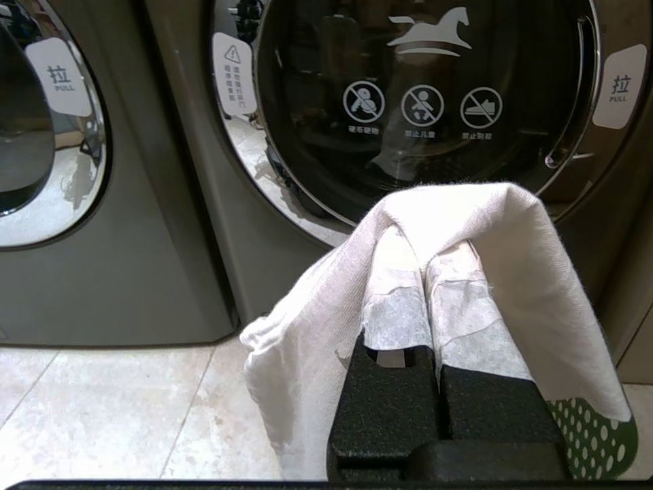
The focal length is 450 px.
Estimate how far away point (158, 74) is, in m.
0.614
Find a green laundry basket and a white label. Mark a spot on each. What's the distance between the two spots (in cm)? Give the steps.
Green laundry basket: at (599, 437), depth ≈ 57.4 cm
White label: at (626, 62), depth ≈ 51.4 cm
Gap in the image plane ≈ 46.1 cm
Depth gap = 57.4 − 51.4 = 6.0 cm
Straight-line distance = √(gap in the image plane² + depth gap²) = √(46.1² + 6.0²) = 46.5 cm
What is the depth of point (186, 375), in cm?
90.3
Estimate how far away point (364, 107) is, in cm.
56.8
